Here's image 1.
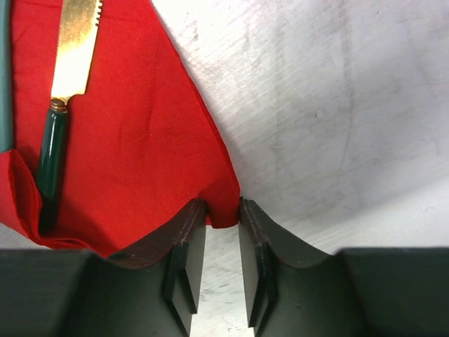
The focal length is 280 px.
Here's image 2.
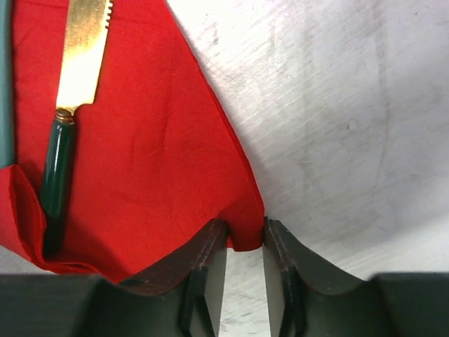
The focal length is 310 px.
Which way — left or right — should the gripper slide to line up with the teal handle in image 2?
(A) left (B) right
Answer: A
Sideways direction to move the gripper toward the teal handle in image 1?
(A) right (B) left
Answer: B
